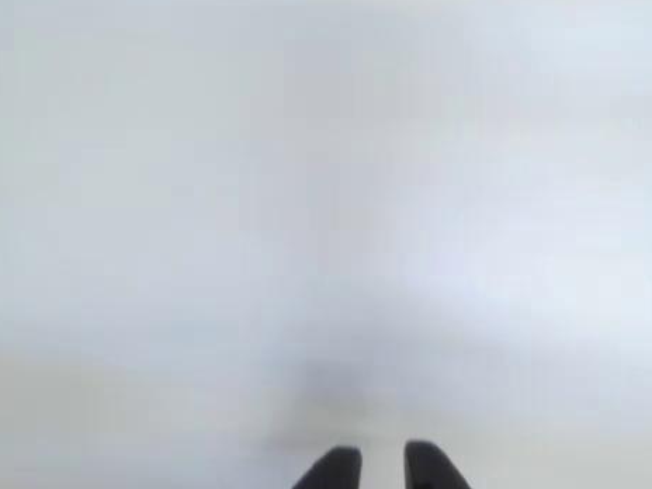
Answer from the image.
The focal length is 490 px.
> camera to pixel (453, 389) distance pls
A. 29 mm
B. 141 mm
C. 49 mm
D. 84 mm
B
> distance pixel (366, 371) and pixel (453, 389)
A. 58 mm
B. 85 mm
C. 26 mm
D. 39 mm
C
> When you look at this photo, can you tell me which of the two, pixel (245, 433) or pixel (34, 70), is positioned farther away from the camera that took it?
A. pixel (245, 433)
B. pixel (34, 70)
B
